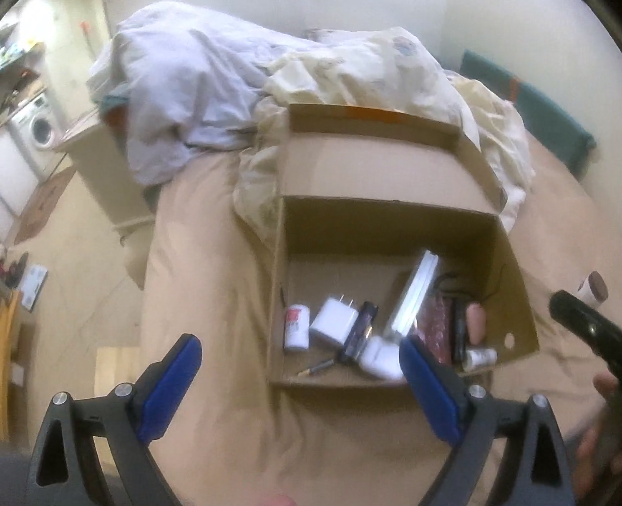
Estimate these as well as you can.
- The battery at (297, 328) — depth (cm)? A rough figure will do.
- 26 cm
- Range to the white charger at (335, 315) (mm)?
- 270 mm
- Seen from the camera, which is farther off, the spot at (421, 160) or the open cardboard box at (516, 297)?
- the spot at (421, 160)
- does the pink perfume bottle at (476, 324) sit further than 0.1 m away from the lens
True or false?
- true
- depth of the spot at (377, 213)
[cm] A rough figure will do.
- 28 cm
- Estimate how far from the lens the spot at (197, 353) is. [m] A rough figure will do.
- 0.10 m
